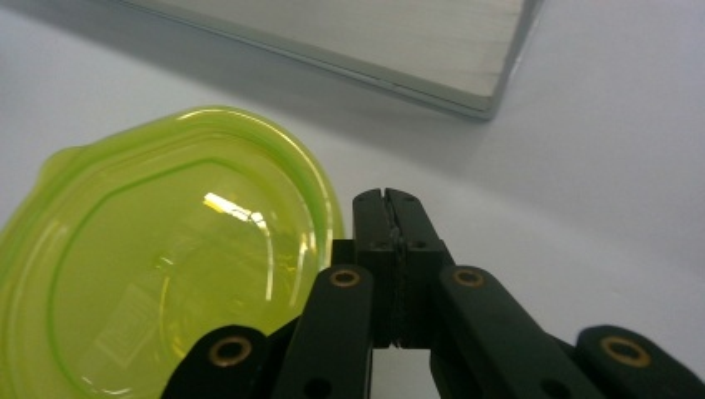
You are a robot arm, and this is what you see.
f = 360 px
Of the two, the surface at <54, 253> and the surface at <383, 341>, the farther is the surface at <54, 253>.
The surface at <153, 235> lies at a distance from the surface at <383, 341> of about 5.1 inches.
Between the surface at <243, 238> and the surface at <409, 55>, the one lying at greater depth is the surface at <409, 55>.
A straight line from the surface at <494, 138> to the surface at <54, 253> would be 8.1 inches long.
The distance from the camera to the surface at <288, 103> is 8.2 inches.
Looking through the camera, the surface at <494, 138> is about 7.2 inches away.
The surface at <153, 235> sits 6.4 inches from the camera.
